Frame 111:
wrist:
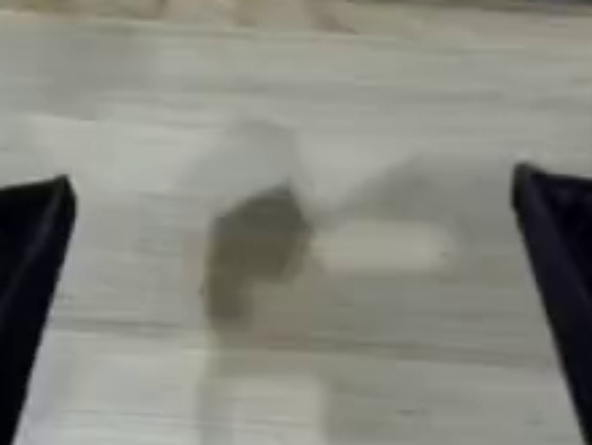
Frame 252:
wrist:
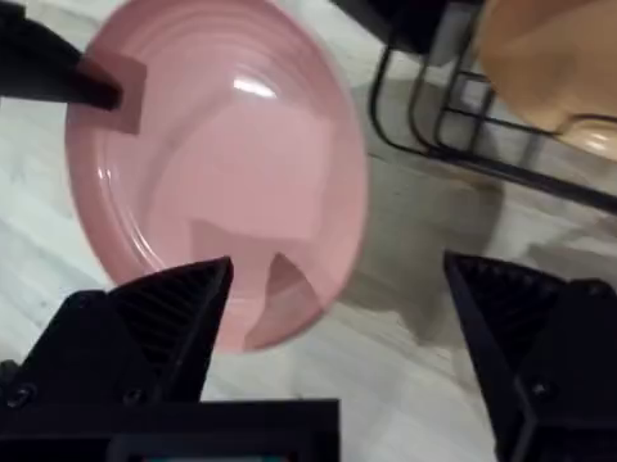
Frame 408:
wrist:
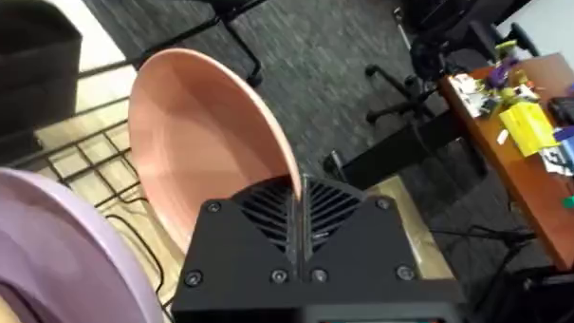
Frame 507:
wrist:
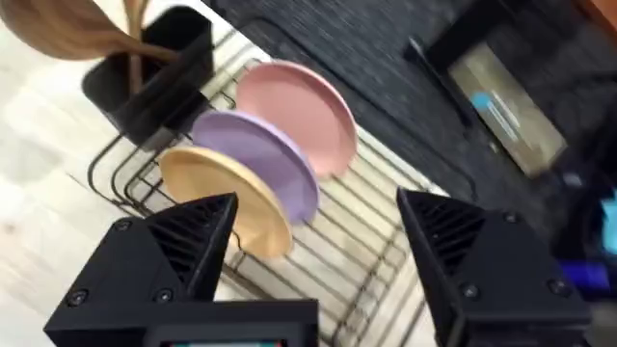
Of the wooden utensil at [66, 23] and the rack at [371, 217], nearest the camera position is the wooden utensil.
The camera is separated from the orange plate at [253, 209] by 16 inches.
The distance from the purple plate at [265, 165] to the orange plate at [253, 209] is 2 inches.
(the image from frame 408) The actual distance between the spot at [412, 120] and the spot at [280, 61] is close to 45 inches.
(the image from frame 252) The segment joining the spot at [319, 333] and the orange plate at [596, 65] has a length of 11 inches.
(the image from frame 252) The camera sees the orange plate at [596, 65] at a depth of 9 inches.
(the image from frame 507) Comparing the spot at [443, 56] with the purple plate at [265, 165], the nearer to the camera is the purple plate at [265, 165].
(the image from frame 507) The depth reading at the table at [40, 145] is 17 inches.
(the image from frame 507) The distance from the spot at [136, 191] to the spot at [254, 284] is 8 inches.
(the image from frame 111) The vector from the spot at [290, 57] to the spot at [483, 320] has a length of 5 inches.
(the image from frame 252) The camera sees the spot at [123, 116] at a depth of 10 inches.
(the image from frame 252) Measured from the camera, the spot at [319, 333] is 15 inches away.
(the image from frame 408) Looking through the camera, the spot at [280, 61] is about 84 inches away.
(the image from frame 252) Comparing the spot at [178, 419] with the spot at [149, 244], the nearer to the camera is the spot at [178, 419].
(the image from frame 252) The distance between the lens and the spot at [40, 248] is 23 inches.
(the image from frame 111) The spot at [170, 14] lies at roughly 17 inches from the camera.
